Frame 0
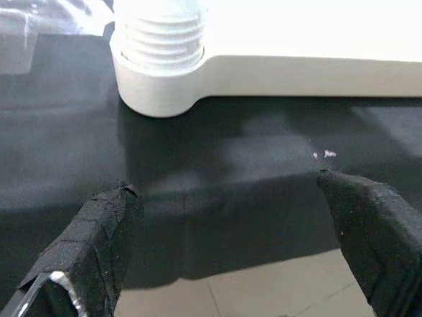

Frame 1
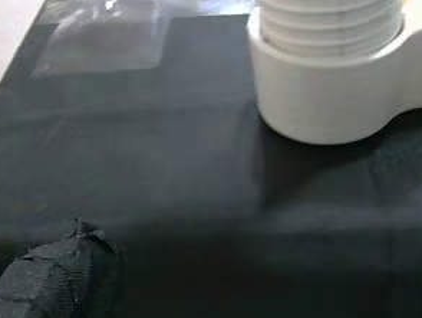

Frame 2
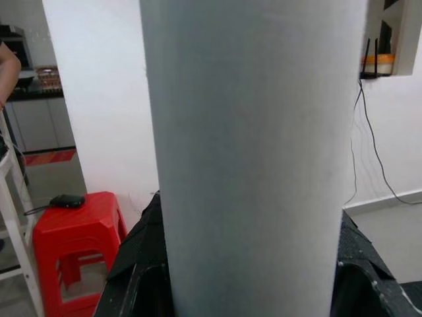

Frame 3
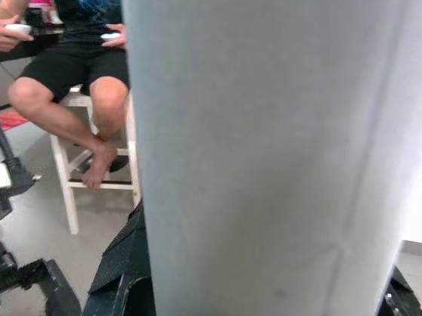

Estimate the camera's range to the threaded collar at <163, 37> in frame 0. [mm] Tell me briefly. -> Roughly 150 mm from the viewpoint.
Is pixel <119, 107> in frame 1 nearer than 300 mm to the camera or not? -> yes
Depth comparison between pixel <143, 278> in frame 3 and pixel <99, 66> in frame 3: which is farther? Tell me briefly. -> The more distant is pixel <99, 66> in frame 3.
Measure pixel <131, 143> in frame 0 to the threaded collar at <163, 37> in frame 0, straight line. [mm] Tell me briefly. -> Approximately 69 mm.
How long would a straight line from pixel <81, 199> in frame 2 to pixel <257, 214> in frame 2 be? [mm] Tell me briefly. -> It's about 1092 mm.
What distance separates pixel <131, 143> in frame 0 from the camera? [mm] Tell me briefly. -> Depth: 186 mm.
